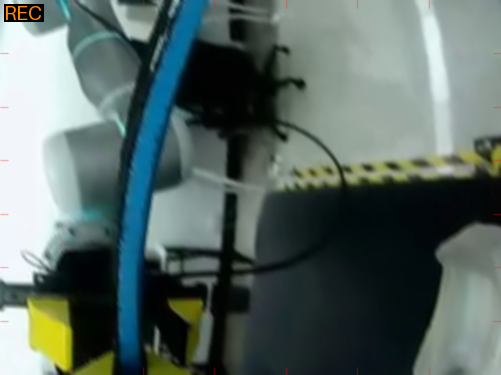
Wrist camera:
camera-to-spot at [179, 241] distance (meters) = 3.08
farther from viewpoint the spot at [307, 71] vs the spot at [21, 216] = spot at [21, 216]
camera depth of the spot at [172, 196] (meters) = 3.05
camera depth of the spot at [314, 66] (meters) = 2.16
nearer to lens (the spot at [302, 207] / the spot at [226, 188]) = spot at [302, 207]
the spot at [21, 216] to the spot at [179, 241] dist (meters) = 1.41
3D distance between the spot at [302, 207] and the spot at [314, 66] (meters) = 1.68
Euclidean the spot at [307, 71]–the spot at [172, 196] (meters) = 1.56
